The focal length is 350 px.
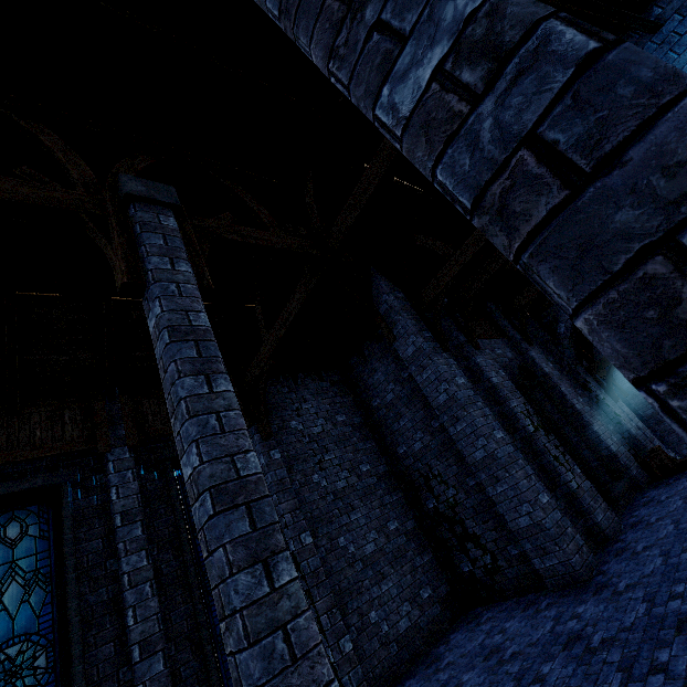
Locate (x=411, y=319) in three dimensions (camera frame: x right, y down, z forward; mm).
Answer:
(1813, -622, 9434)

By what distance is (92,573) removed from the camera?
5.73 meters

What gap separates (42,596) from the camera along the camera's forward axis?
17.9ft

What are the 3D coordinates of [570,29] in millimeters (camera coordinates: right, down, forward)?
(544, -752, 843)

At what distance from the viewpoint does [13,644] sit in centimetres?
503

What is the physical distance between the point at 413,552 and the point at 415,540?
0.32 m

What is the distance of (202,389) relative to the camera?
10.4 feet

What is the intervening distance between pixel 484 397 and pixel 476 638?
5.11m

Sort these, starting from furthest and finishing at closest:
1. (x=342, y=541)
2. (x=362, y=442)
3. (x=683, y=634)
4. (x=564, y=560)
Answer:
(x=362, y=442)
(x=342, y=541)
(x=564, y=560)
(x=683, y=634)

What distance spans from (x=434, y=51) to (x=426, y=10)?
147 mm

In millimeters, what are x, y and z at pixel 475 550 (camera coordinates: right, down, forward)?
(3117, 4904, 8342)

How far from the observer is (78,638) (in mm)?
5132

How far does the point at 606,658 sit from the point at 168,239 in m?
7.27

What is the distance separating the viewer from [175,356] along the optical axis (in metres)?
3.28

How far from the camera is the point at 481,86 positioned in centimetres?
98

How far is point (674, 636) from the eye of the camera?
3980 mm

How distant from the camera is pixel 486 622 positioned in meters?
7.20

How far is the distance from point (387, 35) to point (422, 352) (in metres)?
8.09

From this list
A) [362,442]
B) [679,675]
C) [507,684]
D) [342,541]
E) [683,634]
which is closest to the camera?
[679,675]

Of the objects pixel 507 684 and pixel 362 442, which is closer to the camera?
pixel 507 684

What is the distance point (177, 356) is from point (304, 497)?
605 cm

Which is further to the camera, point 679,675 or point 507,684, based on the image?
point 507,684

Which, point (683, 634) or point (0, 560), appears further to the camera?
point (0, 560)
